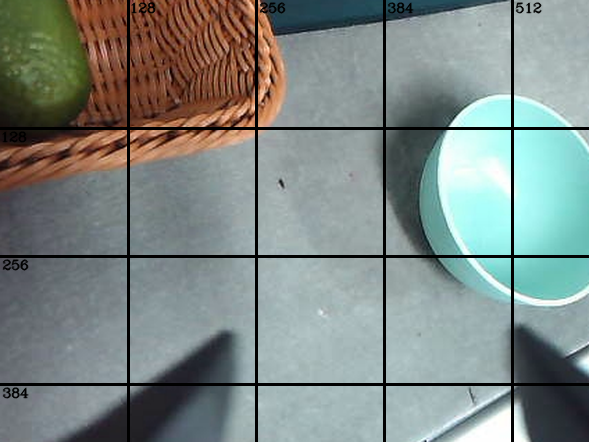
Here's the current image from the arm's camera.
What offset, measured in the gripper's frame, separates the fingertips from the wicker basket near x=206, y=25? left: 8.2 cm, up: 4.1 cm and forward: 20.6 cm
